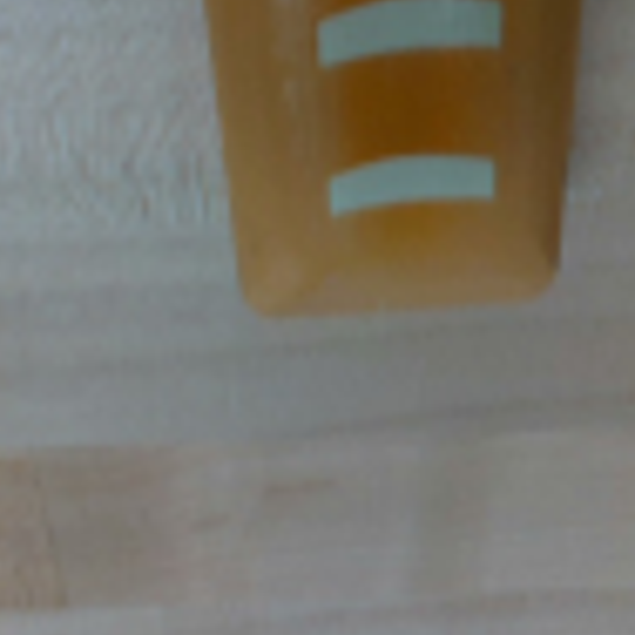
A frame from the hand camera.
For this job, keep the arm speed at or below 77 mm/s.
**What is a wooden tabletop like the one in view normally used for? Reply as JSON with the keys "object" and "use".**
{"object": "wooden tabletop", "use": "putting things on or working at"}

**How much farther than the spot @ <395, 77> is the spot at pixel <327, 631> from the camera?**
8.7cm

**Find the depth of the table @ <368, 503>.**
15.9cm

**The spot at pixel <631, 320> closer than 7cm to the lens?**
Nope

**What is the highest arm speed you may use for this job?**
The highest arm speed I may use is 77 mm/s.

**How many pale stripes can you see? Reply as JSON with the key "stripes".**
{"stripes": 2}

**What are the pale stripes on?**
The orange object

